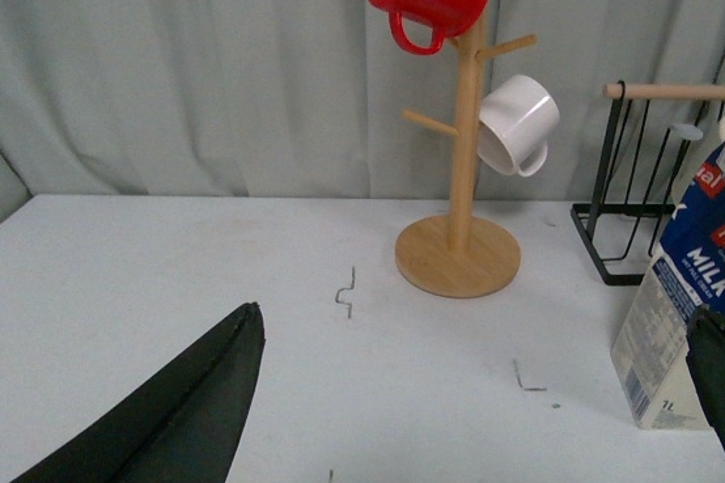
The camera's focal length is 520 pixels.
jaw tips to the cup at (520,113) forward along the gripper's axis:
0.359 m
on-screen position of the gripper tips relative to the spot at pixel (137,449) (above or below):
Above
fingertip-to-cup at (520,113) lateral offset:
Right: 0.082 m
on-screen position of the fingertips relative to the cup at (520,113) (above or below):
Below
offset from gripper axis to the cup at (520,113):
Right: 0.082 m; down: 0.095 m
